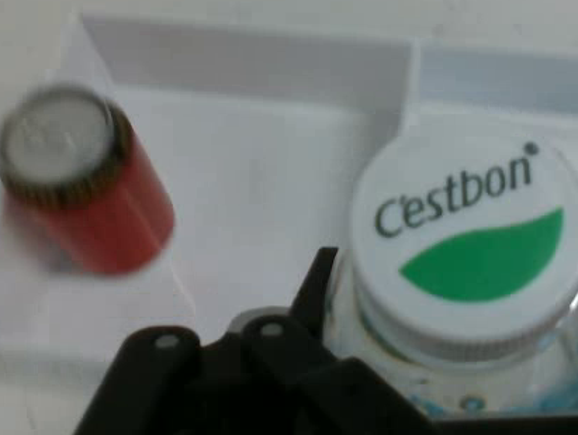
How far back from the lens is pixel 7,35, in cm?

54.4 centimetres.

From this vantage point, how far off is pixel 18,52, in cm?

53.7 centimetres.

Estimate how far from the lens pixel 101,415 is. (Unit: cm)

12.0 centimetres.

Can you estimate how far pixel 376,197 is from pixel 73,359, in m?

0.286 metres.

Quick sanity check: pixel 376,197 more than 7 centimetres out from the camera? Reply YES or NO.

YES.

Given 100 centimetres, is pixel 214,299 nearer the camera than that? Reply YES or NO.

YES.

